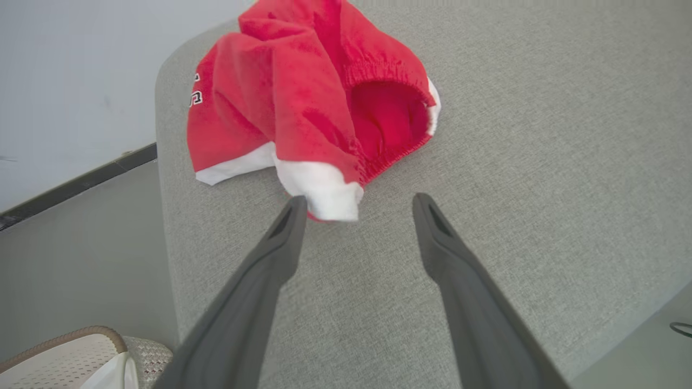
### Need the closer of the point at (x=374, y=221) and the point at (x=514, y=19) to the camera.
the point at (x=374, y=221)

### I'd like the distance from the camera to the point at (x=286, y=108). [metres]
0.124 m, roughly.

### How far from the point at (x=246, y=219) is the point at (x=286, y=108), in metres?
Approximately 0.117 m.

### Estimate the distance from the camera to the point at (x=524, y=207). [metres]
The camera is 0.187 m from the point at (x=524, y=207).

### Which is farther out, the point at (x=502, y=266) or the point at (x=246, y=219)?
My answer is the point at (x=246, y=219).

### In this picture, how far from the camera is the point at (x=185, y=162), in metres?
Around 0.241 m.

